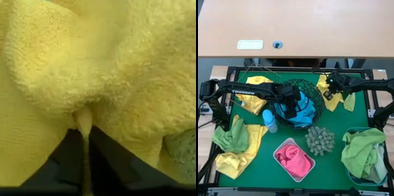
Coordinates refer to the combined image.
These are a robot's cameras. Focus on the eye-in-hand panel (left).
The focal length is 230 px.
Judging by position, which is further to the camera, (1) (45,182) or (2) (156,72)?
(2) (156,72)

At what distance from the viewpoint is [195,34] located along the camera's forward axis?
0.108 m

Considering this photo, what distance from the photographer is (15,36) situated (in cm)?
10.5

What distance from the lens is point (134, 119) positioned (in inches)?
4.38

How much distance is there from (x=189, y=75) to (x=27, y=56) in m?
0.075

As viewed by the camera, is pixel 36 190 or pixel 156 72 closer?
pixel 36 190

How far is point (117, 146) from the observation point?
0.085 m

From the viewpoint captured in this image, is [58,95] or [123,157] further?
[58,95]

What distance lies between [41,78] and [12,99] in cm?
1.8

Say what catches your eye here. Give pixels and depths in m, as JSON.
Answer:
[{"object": "yellow towel", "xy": [116, 61], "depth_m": 0.104}]

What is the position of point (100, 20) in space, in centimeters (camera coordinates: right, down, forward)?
(0.1, -3.9, 11.8)

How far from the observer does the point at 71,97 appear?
100 mm

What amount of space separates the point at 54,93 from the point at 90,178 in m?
0.039

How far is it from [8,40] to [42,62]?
0.019 metres

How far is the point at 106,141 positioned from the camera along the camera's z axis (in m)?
0.089

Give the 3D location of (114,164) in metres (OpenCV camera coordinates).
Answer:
(0.005, 0.020, 0.070)

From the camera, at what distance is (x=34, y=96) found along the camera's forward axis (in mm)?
102

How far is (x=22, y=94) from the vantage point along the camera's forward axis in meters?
0.105
